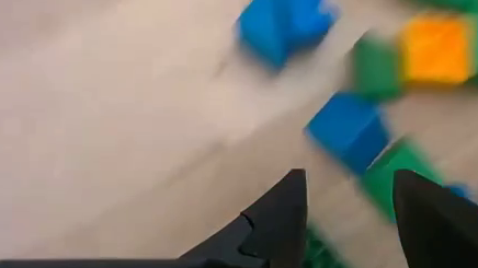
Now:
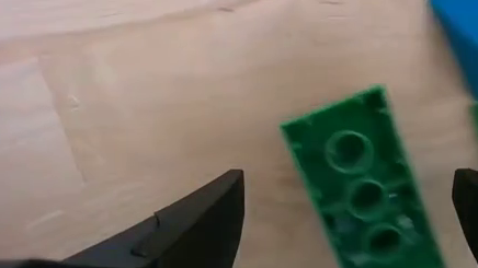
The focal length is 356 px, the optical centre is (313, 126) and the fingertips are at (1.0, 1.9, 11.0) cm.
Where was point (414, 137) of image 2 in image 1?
[325, 216]
